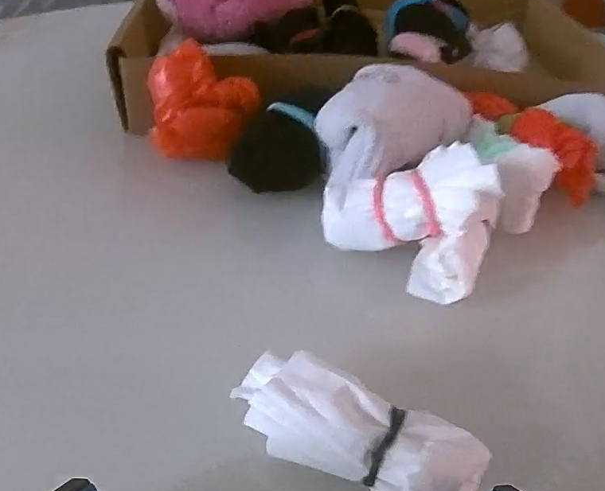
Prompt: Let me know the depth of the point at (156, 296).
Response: Depth: 21.8 cm.

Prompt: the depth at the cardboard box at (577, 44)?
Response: It's 41.0 cm away.

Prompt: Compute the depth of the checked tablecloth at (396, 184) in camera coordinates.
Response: I don't see the checked tablecloth anywhere in the frame.

